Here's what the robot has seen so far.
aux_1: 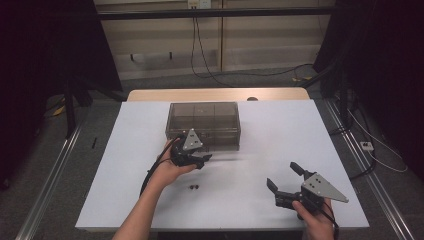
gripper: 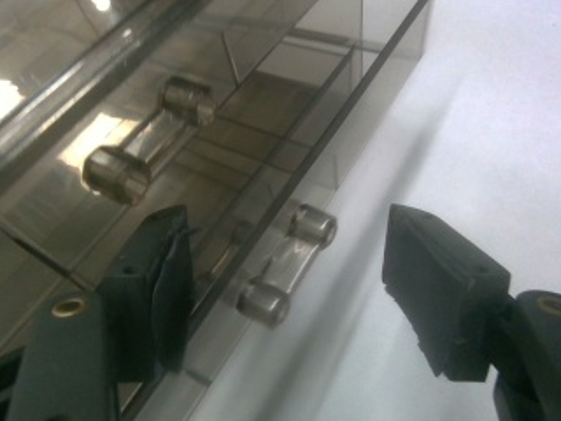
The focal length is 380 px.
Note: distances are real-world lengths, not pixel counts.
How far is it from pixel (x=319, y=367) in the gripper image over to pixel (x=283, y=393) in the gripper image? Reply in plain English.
The 3D distance between pixel (x=319, y=367) in the gripper image and pixel (x=283, y=393) in the gripper image comes to 0.016 m.
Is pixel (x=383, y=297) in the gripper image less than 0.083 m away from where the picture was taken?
no
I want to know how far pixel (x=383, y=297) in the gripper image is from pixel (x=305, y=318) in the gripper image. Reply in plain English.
Measured point to point, pixel (x=383, y=297) in the gripper image and pixel (x=305, y=318) in the gripper image are 0.030 m apart.
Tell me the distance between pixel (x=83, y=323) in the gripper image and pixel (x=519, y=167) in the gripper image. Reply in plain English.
Measured point to point, pixel (x=83, y=323) in the gripper image and pixel (x=519, y=167) in the gripper image are 0.177 m apart.
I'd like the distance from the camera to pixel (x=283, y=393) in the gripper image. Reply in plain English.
The distance from the camera to pixel (x=283, y=393) in the gripper image comes out to 0.131 m.
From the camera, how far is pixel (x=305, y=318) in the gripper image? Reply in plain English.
Seen from the camera, pixel (x=305, y=318) in the gripper image lies at a depth of 0.145 m.
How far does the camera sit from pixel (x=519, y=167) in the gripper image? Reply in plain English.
The range from the camera to pixel (x=519, y=167) in the gripper image is 0.169 m.
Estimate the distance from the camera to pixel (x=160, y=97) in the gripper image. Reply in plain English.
The range from the camera to pixel (x=160, y=97) in the gripper image is 0.089 m.
